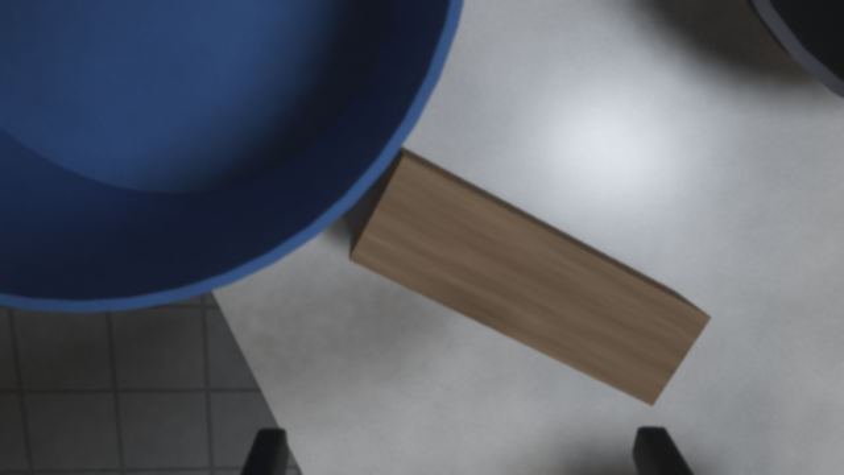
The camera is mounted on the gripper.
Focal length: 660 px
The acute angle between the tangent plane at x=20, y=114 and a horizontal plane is 0 deg.
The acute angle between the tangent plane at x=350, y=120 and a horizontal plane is 74 deg.
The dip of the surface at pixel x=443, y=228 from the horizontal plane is 0 deg.
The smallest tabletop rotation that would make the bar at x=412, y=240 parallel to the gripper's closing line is 28 deg.
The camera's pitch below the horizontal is 75 deg.
